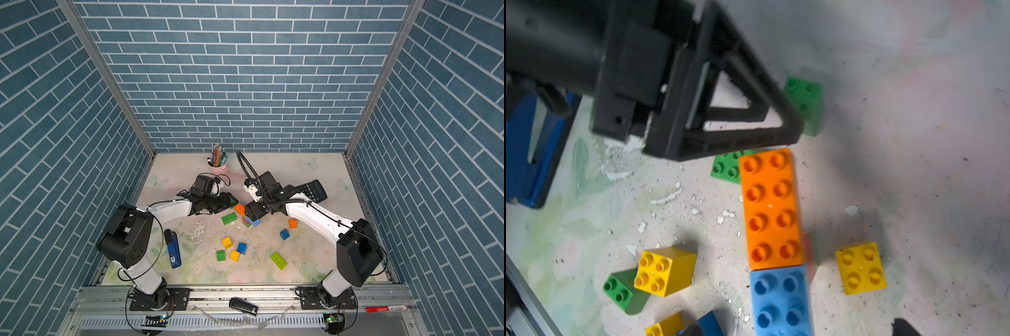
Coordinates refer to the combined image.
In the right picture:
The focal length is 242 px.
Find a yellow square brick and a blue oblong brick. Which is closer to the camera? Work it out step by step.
Yellow square brick: pixel (861, 269), depth ≈ 18.5 cm
Blue oblong brick: pixel (785, 332), depth ≈ 13.1 cm
Depths: 13.1 < 18.5
Closer to the camera: blue oblong brick
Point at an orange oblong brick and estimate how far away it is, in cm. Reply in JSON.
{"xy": [772, 209], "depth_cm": 13.9}
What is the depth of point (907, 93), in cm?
23.2
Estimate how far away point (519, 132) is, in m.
0.26
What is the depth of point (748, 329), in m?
0.23
